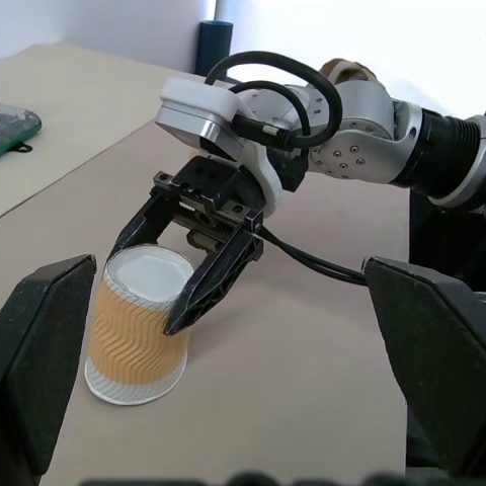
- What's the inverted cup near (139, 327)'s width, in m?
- Width-wise, the inverted cup near (139, 327) comes in at 0.058 metres.
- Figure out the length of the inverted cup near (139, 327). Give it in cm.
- In the real world, the longest dimension of the inverted cup near (139, 327) is about 10.6 centimetres.
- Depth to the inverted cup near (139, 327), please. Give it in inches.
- From the lens, the inverted cup near (139, 327) is about 8.8 inches away.
